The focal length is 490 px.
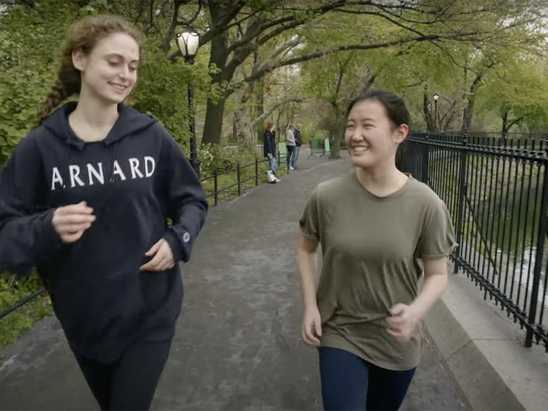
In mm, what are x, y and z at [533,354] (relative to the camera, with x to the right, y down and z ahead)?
(1943, 1116, 3690)

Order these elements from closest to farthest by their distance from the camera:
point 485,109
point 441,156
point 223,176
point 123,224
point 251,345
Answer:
point 123,224
point 251,345
point 441,156
point 223,176
point 485,109

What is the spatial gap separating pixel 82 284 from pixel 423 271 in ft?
5.08

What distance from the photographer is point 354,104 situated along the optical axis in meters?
2.17

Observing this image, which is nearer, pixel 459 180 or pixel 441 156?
pixel 459 180

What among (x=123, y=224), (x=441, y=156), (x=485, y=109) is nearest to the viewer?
(x=123, y=224)

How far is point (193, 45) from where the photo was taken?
10.0m

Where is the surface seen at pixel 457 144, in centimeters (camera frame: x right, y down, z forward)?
(219, -73, 588)

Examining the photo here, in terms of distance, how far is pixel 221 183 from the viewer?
14.8m

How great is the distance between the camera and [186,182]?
2.08 meters

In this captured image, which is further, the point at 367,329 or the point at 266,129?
the point at 266,129

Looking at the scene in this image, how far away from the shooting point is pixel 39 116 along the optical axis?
205cm

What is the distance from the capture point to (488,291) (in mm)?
4800

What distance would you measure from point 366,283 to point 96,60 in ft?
4.66

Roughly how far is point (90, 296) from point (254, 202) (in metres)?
10.2

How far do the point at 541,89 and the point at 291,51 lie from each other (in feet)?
48.2

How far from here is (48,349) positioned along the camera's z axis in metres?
4.17

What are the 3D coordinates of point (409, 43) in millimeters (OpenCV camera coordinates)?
(5154, -6167, 18688)

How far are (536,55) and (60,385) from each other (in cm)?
1895

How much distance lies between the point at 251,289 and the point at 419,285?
6.26 ft

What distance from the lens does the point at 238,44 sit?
15371 millimetres

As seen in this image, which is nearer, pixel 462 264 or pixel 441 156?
pixel 462 264

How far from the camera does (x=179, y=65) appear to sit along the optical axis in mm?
9174
